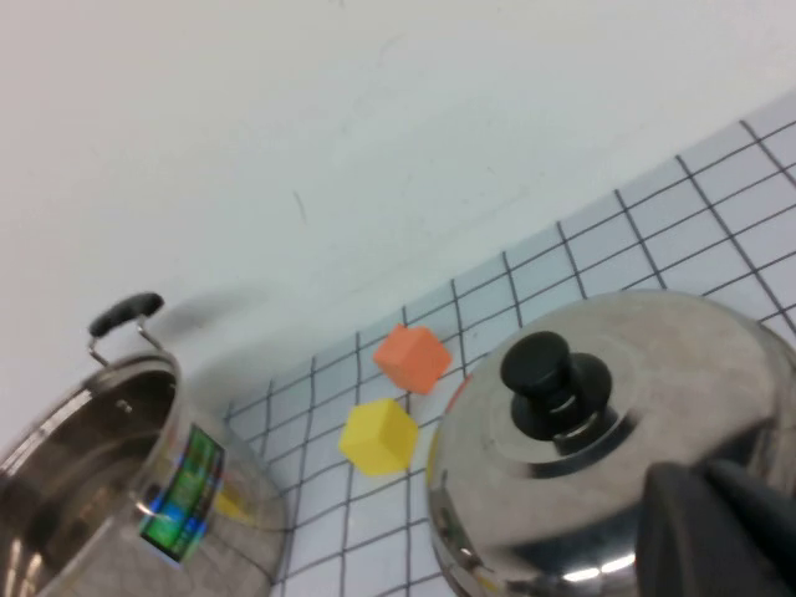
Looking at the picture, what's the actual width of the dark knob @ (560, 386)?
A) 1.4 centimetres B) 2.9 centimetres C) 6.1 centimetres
C
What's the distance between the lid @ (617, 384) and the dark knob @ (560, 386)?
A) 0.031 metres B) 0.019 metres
A
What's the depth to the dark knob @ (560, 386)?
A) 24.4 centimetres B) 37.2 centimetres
B
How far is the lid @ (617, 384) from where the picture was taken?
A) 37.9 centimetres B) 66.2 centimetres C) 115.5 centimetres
A
